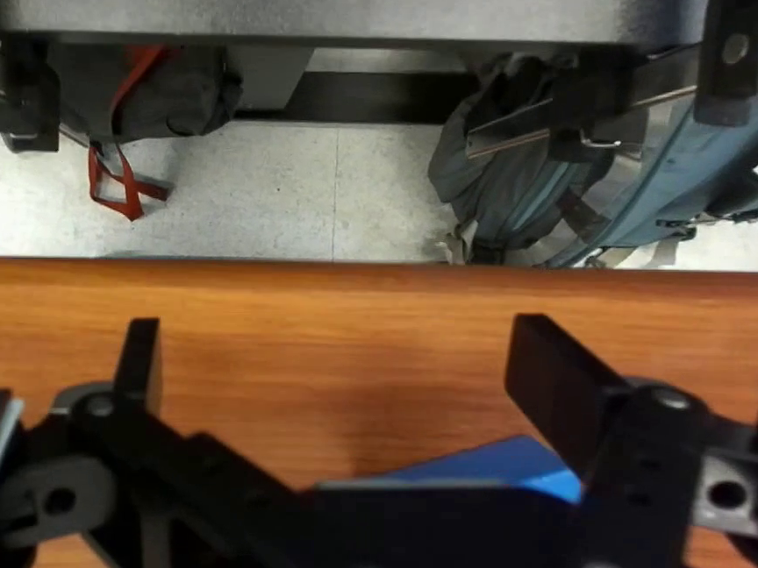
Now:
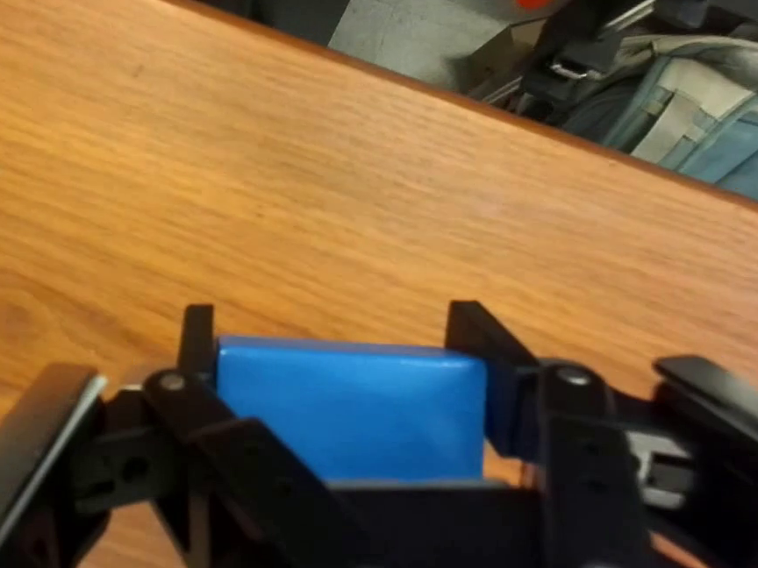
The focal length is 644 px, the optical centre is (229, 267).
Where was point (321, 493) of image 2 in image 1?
on the gripper
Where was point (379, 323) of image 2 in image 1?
hidden
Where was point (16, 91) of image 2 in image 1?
hidden
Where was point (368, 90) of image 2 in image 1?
[434, 314]
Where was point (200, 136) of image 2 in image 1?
[282, 410]
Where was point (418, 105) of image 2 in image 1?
[489, 312]
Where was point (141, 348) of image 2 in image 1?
out of view
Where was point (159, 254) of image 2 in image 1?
hidden
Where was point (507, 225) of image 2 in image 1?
hidden
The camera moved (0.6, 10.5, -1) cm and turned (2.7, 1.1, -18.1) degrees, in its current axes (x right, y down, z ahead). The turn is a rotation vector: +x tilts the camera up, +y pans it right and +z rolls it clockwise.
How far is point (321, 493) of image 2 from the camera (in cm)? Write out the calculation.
Same point in image 1: it moves with the camera, so can't triangulate
Depth by eye ≈ 8.2 cm
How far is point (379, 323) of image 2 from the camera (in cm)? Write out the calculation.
Same point in image 1: hidden, so can't triangulate
Depth by eye ≈ 22.1 cm
